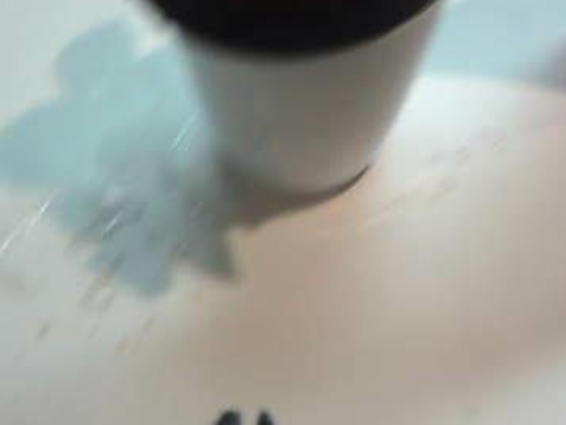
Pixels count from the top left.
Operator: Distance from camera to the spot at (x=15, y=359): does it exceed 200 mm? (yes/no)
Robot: yes
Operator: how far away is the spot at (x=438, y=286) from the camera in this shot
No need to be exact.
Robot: approx. 353 mm
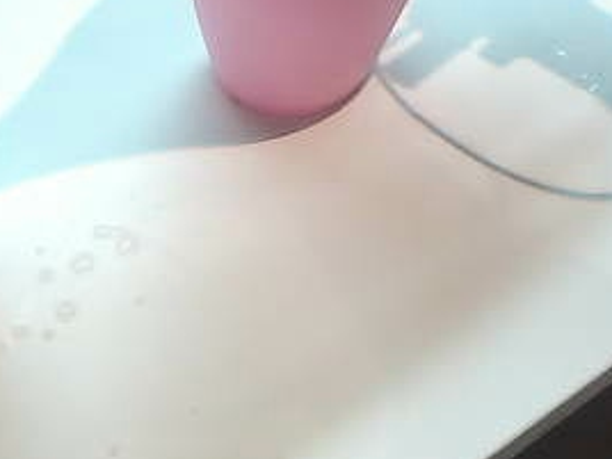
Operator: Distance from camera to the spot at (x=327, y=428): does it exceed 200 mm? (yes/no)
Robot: yes
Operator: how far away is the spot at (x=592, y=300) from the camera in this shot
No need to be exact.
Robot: approx. 448 mm
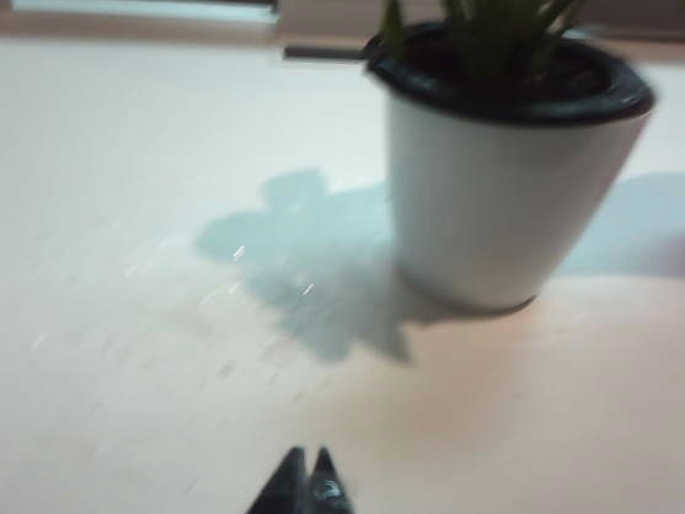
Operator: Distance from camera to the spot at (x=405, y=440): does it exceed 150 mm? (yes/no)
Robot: yes
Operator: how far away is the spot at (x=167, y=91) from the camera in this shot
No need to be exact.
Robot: approx. 521 mm
